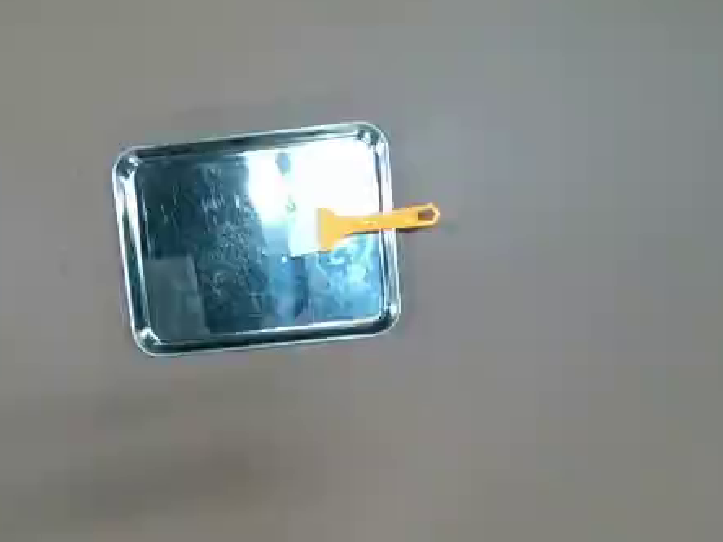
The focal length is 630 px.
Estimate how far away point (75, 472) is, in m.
0.664
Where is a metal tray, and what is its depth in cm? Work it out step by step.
Location: (207, 209)
Opposite edges: (247, 136), (270, 344)
Size in pixels = sqrt((270 - 247)^2 + (344 - 136)^2) = 209 px
Actual size: about 20.6 cm
Depth = focal length * actual size / size in pixels = 630 * 20.6 / 209 = 62.1 cm
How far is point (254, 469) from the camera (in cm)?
65.8
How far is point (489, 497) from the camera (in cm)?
65.5
